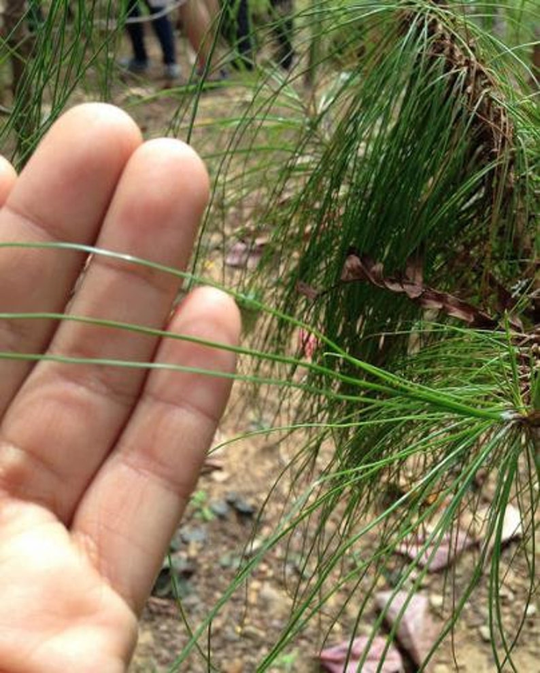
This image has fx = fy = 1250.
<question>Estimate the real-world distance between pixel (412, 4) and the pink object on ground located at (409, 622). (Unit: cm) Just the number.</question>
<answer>66.8</answer>
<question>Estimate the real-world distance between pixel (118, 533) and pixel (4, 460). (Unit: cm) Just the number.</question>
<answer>9.8</answer>
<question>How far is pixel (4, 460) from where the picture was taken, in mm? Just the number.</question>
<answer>890</answer>
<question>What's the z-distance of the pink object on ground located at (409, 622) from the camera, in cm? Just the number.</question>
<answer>131.1</answer>
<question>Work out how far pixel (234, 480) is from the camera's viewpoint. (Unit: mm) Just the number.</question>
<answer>1486</answer>
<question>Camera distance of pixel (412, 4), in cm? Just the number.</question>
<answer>92.8</answer>
